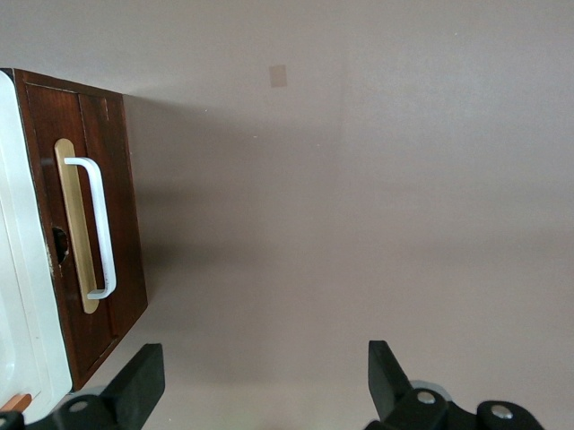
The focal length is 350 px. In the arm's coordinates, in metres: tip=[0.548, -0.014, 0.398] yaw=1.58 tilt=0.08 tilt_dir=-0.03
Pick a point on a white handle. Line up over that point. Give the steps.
White handle: pixel (94, 175)
Going straight down, the gripper lands at: (280, 191)
Gap right in the picture ≈ -0.203 m
Gap up in the picture ≈ 0.047 m
Picture right, in the arm's axes = (cos(yaw), sin(yaw)) = (cos(1.58), sin(1.58)) = (-0.009, 1.000)
Picture up, in the arm's axes = (-sin(yaw), cos(yaw)) = (-1.000, -0.009)
Move = gap right · picture right + gap up · picture up = -0.203 · (-0.009, 1.000) + 0.047 · (-1.000, -0.009) = (-0.045, -0.203) m
Target = tip + move = (0.548, -0.014) + (-0.045, -0.203) = (0.503, -0.217) m
Length of the move = √((-0.045)² + (-0.203)²) = 0.208 m
Lined up before moving (within 0.02 m)? 0.208 ≥ 0.02, so no
